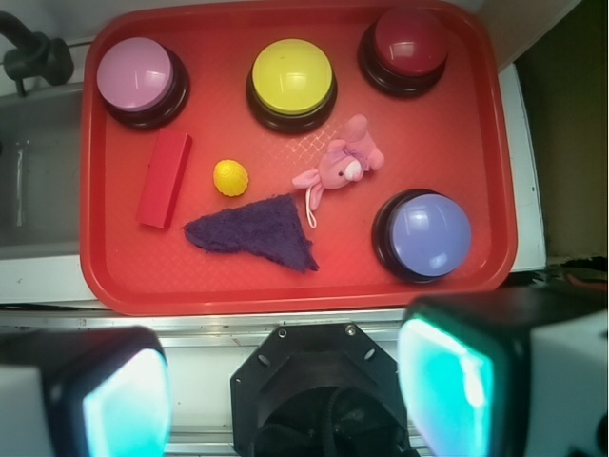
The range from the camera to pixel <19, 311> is 28.5 cm.
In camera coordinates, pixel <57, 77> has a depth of 29.1 cm.
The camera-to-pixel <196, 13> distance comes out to 29.6 cm.
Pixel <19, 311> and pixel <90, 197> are 13.7 cm apart.
